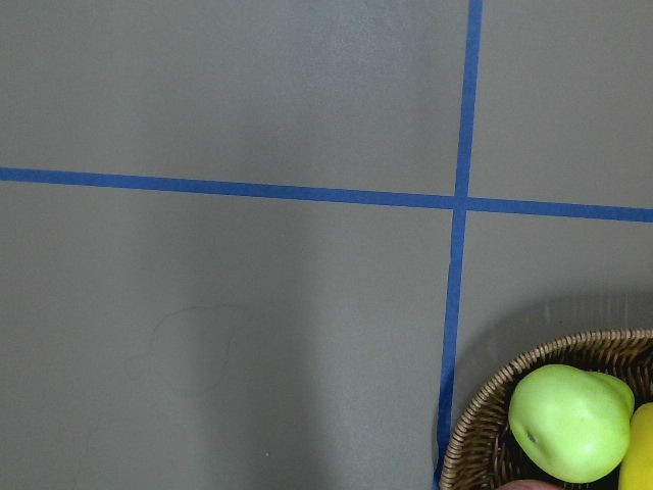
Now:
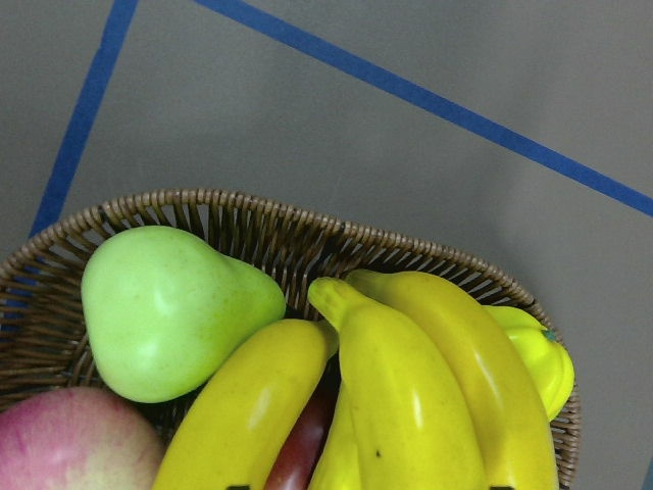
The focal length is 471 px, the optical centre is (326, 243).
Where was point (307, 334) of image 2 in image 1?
out of view
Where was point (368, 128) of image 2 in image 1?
[637, 249]
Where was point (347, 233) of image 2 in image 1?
out of view
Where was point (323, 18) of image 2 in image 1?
[584, 190]
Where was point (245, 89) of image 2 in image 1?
[546, 253]
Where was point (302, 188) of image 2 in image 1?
[603, 305]
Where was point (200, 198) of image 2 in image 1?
[569, 342]
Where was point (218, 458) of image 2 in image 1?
out of view
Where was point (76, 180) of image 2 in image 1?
[457, 344]
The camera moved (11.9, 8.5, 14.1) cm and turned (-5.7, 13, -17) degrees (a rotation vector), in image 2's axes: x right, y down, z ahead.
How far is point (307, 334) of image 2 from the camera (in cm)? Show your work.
Match in image 1: out of view, so can't triangulate
Depth by eye: about 17.6 cm
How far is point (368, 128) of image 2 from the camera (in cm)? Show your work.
Match in image 1: (637, 249)
Lens distortion: small
Corrected for the turn = (637, 249) rotated by (5.7, -13, 17) degrees = (495, 270)
Parallax in y = 270 - 128 = 142 px
Pixels from centre = 270 - 243 = 27 px
Depth = (focal length * move down - pixels from centre * move ahead) / parallax = (471 * 8.5 - 27 * 14.1) / 142 = (4003.5 - 380.7) / 142 = 3622.8 / 142 = 25.5 cm
